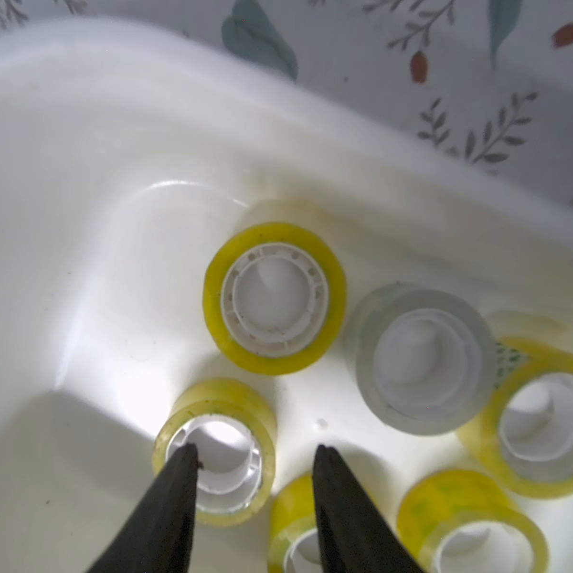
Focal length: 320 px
Q1. Distance from the end of the fingers to the yellow roll at (216, 446), please.
A1. 1.7 inches

